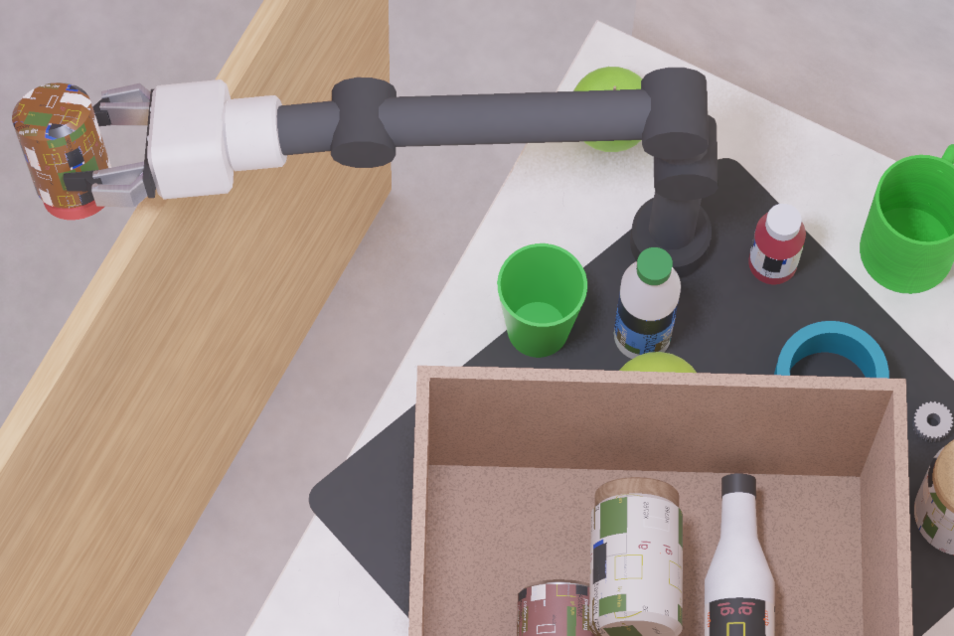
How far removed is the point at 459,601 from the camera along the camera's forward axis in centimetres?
282.8

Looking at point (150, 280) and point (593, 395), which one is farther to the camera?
point (150, 280)

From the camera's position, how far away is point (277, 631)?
2.820 metres

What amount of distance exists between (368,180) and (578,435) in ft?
2.698

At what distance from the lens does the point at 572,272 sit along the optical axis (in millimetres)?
2855

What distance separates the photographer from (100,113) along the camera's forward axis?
2791 mm

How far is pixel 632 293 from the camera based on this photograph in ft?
9.202

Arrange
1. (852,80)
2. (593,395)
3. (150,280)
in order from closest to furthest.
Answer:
(593,395) < (150,280) < (852,80)

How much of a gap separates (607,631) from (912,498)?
32.7 cm

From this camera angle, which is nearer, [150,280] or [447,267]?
[150,280]

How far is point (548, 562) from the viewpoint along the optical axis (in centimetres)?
284.3

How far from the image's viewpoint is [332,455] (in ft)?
11.706

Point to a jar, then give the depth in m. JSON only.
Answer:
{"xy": [60, 145], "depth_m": 2.725}

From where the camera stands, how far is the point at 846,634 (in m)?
2.824

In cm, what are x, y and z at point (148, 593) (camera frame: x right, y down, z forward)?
(-34.9, 29.3, 347.6)

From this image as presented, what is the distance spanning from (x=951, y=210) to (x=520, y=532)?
48.5cm

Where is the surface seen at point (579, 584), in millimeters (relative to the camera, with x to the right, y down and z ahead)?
(87, 225, 2762)

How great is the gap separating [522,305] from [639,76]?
0.237 metres

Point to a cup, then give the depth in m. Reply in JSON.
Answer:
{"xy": [541, 297], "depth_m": 2.924}
